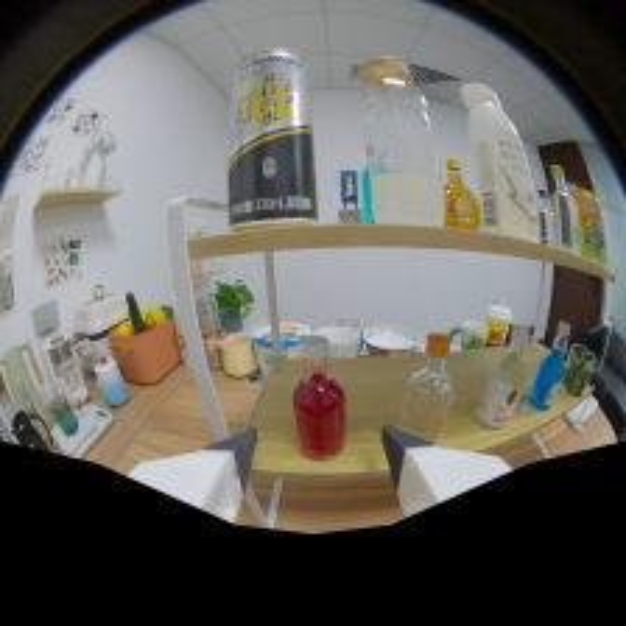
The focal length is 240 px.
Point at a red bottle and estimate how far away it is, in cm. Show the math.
Pixel: (319, 412)
Edges: (294, 398), (345, 398)
Apparent size = 345 - 294 = 51 px
Physical size ≈ 3.4 cm
Depth = focal length · physical size / apparent size = 240 · 3.4 / 51 = 16.0 cm
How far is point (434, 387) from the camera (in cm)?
14.8
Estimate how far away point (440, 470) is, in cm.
6.6
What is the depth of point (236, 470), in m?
0.091
